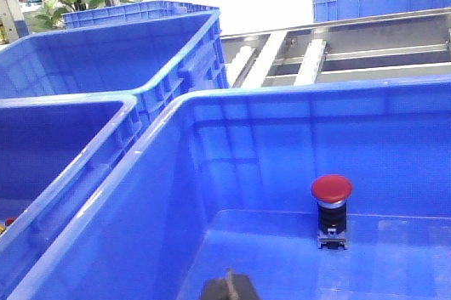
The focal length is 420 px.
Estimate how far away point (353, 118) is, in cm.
41.4
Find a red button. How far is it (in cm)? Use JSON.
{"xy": [331, 189], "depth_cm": 41.7}
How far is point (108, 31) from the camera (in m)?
0.791
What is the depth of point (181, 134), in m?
0.451
